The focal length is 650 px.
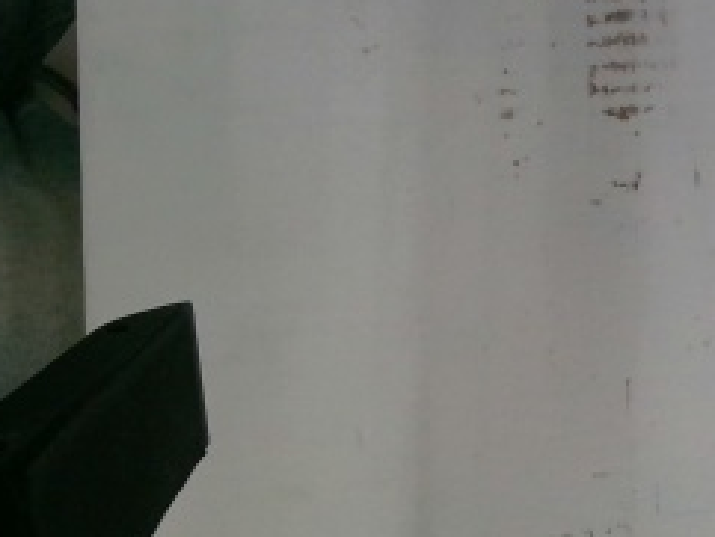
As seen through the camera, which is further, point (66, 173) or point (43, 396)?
point (66, 173)

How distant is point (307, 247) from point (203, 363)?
67 mm

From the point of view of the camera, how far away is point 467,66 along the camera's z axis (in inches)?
11.42

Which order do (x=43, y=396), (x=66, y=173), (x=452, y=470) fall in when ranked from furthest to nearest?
(x=66, y=173), (x=452, y=470), (x=43, y=396)

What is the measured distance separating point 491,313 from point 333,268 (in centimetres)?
7.3

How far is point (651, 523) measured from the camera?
0.282 metres

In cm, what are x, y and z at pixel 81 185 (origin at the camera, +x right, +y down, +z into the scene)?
(-11.5, -3.5, 29.0)

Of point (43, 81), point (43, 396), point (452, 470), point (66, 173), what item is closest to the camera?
point (43, 396)

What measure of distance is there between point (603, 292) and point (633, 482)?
0.090 metres

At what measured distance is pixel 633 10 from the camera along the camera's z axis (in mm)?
291

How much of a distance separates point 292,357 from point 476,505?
0.348ft

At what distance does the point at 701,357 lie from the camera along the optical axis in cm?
28.5

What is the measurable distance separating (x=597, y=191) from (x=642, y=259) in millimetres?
38

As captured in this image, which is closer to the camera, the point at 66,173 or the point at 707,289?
the point at 707,289

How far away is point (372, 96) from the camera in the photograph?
0.290 m

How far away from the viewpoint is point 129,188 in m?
0.289

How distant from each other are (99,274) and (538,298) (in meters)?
0.191

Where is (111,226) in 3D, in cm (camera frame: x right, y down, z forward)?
(-10.2, -1.7, 28.8)

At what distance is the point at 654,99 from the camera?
0.289 meters

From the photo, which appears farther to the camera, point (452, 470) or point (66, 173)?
point (66, 173)

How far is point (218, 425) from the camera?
285 millimetres

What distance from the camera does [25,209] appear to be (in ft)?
1.264

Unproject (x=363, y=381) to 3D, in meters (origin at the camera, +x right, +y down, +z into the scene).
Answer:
(0.003, 0.050, 0.286)
